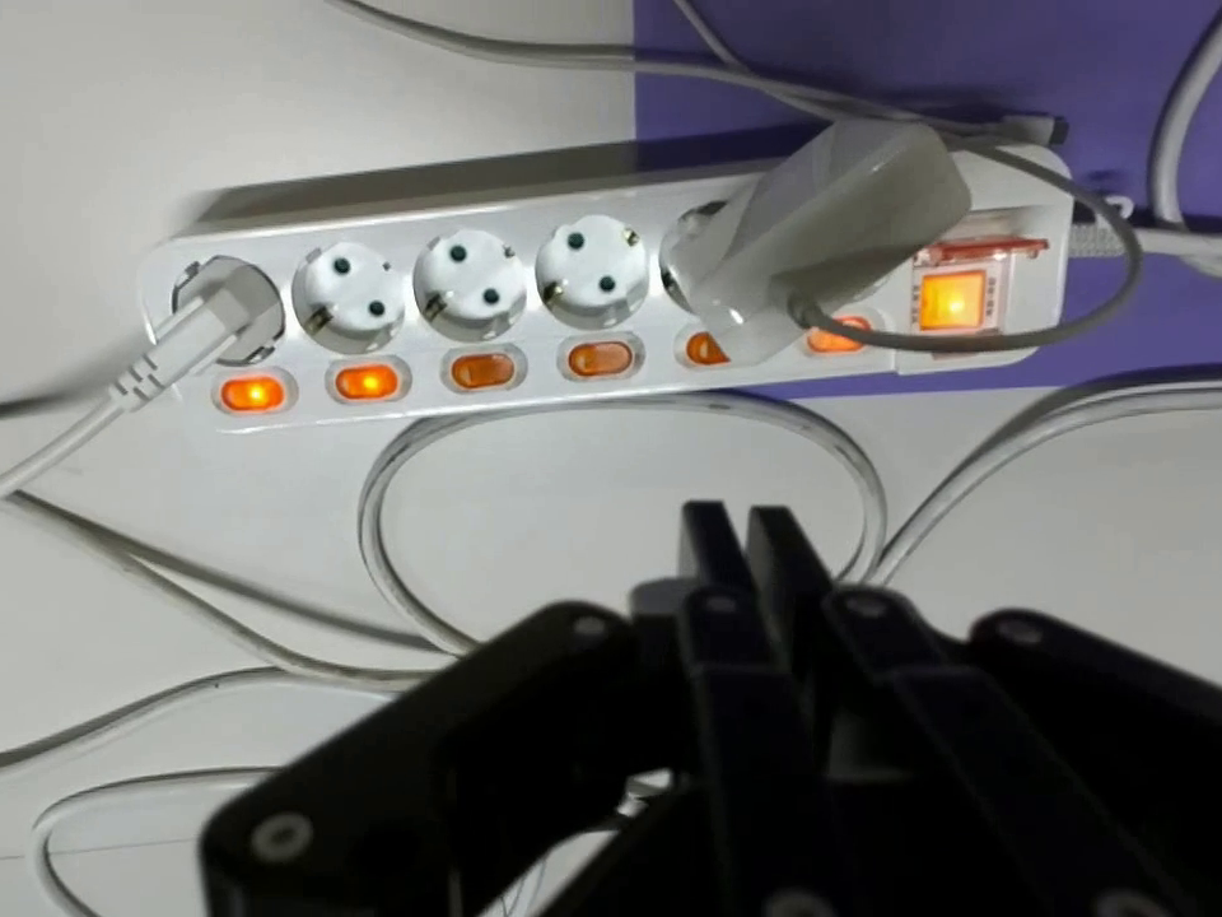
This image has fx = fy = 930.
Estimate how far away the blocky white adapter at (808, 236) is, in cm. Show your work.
Physical span: about 7.3 cm
Endpoints: (689, 310), (949, 150)
Apparent span = sqrt((949 - 689)^2 + (310 - 150)^2) = 305 px
Distance from the camera = focal length * physical span / apparent span = 930 * 7.3 / 305 = 22.3 cm
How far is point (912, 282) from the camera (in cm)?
31.7
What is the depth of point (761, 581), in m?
0.157
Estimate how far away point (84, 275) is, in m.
0.353
